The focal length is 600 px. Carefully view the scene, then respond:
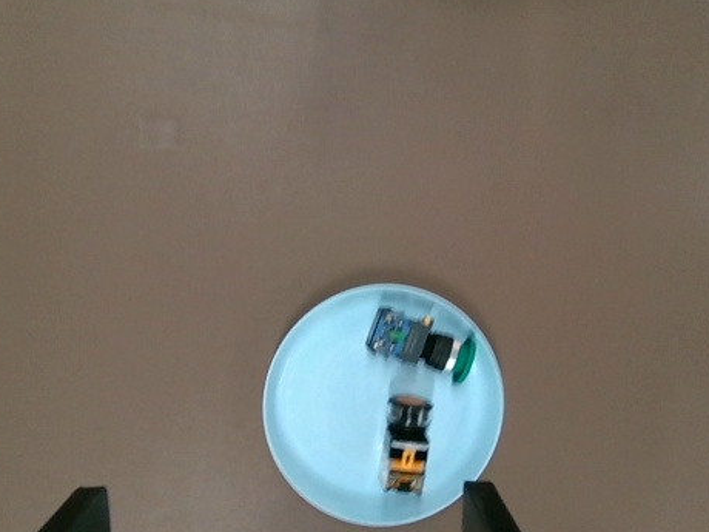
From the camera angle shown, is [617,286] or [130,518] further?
[617,286]

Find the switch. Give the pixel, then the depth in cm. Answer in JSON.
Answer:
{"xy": [409, 446], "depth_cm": 43.2}

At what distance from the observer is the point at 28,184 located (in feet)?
1.458

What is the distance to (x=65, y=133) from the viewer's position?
44.7 cm

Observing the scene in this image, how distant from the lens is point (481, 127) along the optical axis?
0.474 metres

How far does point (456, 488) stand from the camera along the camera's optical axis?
460 mm

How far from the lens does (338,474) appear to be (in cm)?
46.2

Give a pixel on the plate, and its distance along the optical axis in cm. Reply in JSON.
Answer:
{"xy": [324, 417], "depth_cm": 46.2}

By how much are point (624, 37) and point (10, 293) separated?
52.2 cm

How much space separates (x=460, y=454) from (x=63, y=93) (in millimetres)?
414

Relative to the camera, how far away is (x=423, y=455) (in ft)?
1.421

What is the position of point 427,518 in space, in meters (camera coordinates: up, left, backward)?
(-0.200, -0.058, -0.473)

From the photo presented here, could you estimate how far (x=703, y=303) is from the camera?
490mm

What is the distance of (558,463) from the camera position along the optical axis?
1.577 feet

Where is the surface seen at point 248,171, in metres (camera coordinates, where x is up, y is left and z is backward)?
(0.072, 0.082, -0.459)

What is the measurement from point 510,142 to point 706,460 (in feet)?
0.988

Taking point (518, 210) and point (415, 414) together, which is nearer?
point (415, 414)

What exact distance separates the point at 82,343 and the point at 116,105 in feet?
0.604
